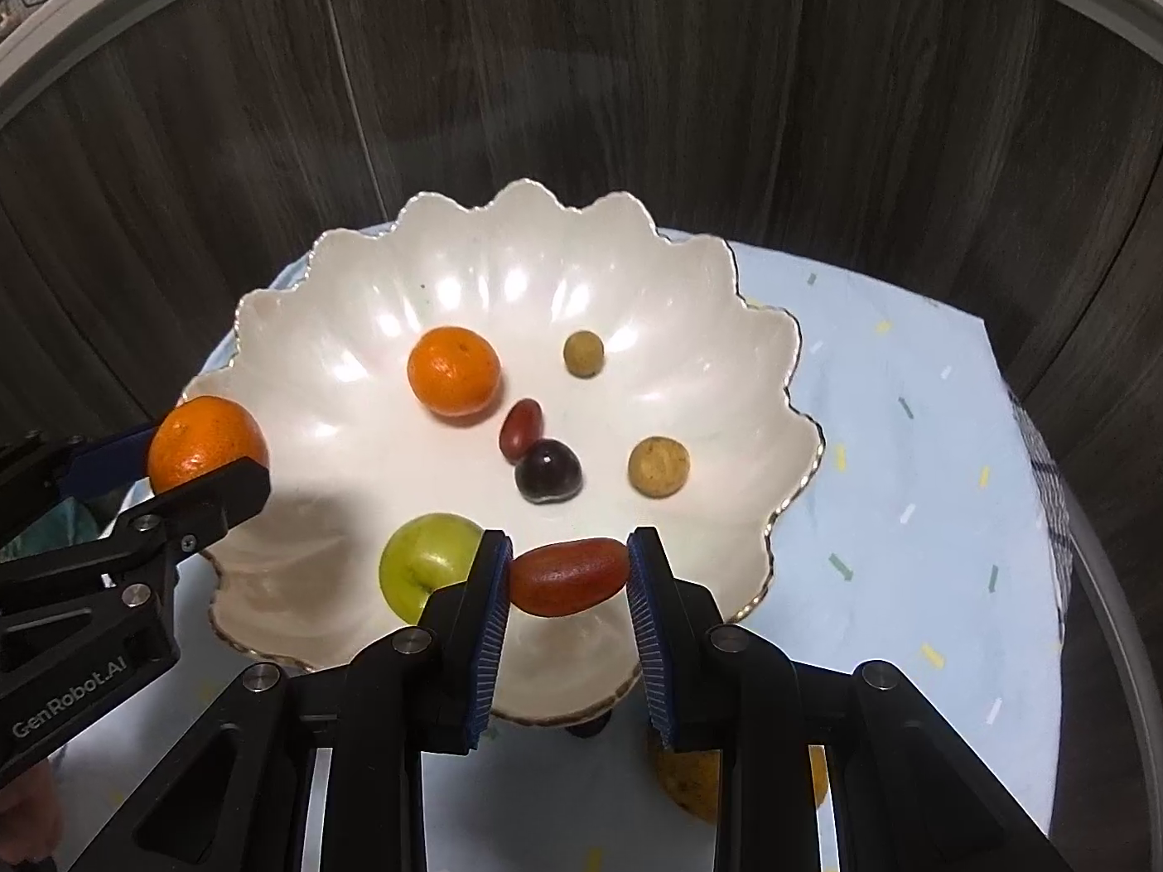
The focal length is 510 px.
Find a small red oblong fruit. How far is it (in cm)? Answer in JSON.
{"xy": [562, 577], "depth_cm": 10.8}
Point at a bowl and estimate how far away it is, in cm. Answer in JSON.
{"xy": [701, 364], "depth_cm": 24.6}
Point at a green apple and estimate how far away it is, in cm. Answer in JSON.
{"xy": [429, 555], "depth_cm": 16.9}
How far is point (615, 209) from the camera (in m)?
0.270
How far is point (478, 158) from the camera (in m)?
0.427
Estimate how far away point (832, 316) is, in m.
0.298
